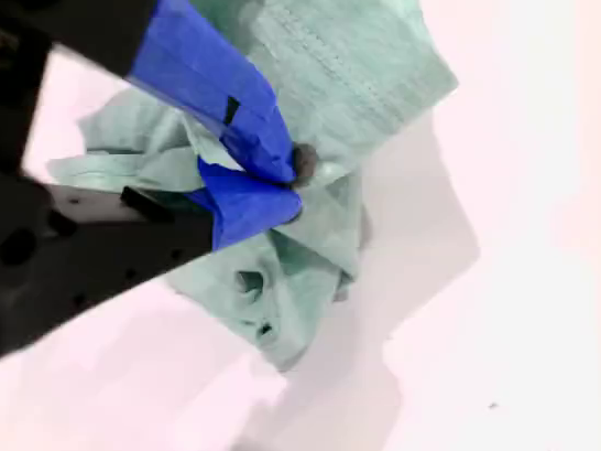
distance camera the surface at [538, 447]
0.154 m
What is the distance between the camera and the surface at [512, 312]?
0.167 m
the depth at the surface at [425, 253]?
0.188 m
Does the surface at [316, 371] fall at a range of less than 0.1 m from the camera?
nope
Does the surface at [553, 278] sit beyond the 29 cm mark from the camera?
nope
